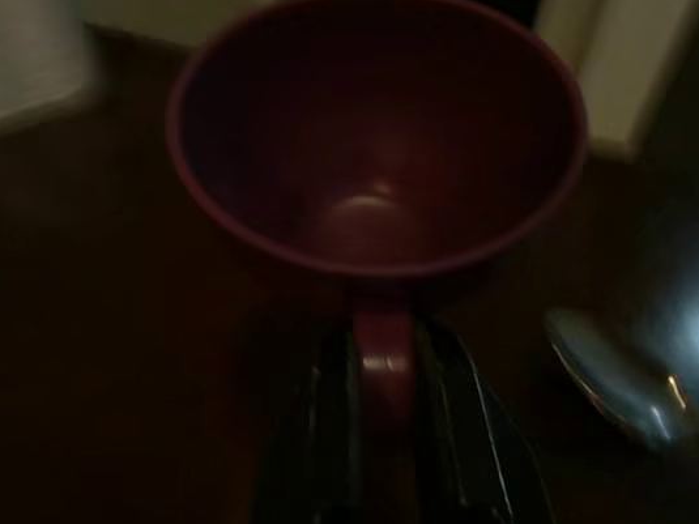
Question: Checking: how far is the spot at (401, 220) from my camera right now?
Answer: 17.2cm from the camera.

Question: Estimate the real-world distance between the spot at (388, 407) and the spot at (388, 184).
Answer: Looks like 9.8cm.

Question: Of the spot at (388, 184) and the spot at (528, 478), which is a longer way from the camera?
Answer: Farther: the spot at (388, 184)

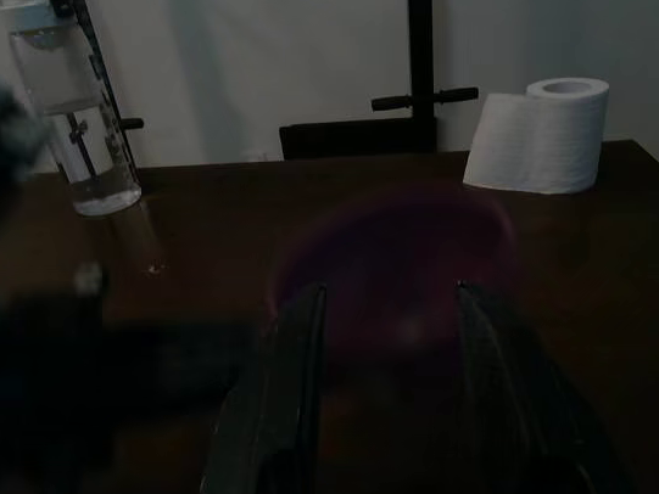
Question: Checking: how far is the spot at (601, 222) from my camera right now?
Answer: 39.3cm from the camera.

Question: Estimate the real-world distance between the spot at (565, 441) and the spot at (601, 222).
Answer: Looks like 37.8cm.

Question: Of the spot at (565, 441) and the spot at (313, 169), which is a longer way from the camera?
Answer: Farther: the spot at (313, 169)

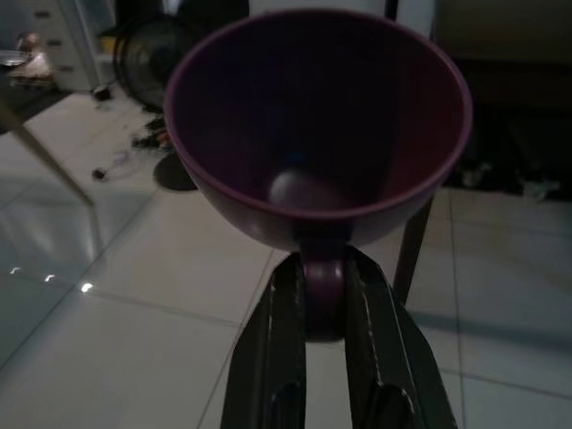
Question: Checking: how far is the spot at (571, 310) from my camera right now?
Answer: 92.7cm from the camera.

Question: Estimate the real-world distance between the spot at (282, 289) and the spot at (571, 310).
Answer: Looks like 110.5cm.

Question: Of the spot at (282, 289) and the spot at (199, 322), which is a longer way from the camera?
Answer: Farther: the spot at (199, 322)

